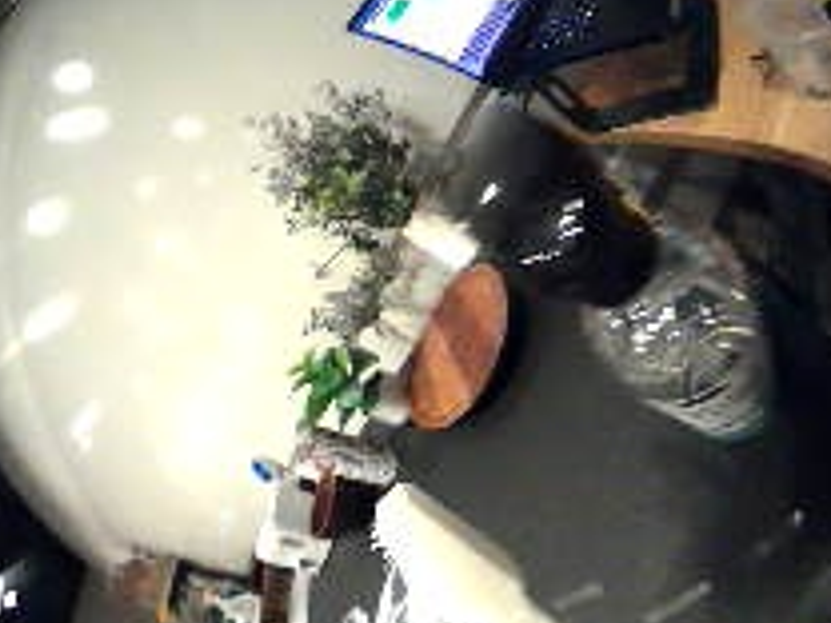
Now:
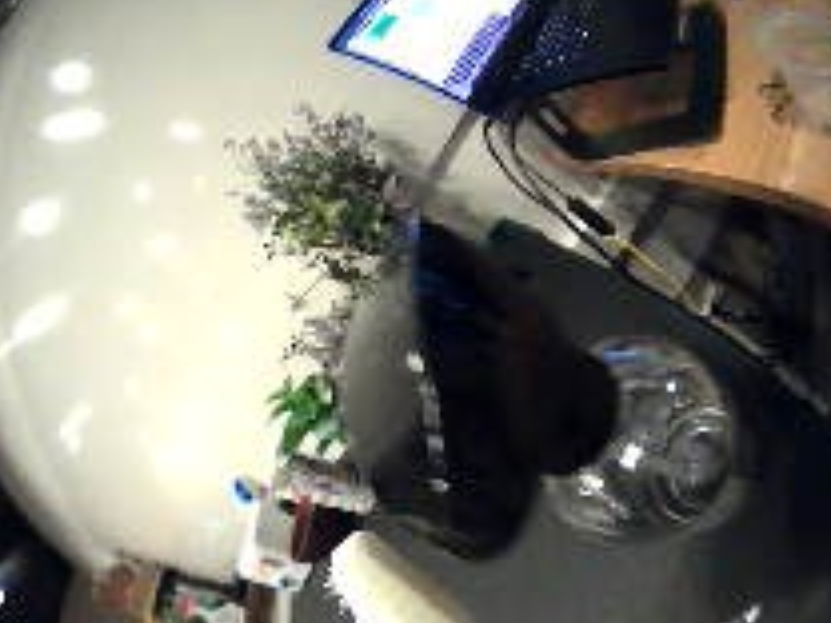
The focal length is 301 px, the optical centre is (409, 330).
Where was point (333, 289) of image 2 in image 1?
[353, 261]
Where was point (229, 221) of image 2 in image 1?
[254, 194]
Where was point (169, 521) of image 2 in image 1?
[185, 510]
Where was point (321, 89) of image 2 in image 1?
[338, 71]
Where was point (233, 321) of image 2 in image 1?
[252, 300]
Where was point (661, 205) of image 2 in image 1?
[665, 178]
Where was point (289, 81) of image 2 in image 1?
[306, 64]
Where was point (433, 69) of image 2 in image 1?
[447, 48]
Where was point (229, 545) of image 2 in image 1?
[245, 532]
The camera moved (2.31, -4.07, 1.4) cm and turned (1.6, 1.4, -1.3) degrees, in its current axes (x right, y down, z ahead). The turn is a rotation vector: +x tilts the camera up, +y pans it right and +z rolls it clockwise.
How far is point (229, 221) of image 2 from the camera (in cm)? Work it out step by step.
Same point in image 1: (254, 194)
Lens distortion: too large to triangulate
Depth by eye ≈ 55.0 cm
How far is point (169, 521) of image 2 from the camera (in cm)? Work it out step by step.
Same point in image 1: (185, 510)
Lens distortion: too large to triangulate
Depth by eye ≈ 105.8 cm
